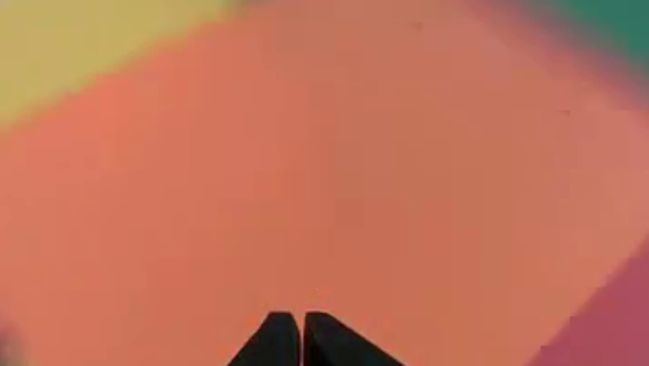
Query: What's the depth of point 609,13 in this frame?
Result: I'd say 37.5 centimetres.
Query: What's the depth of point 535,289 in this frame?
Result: About 25.6 centimetres from the camera.
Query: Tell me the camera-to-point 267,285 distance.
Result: It's about 23.9 centimetres away.
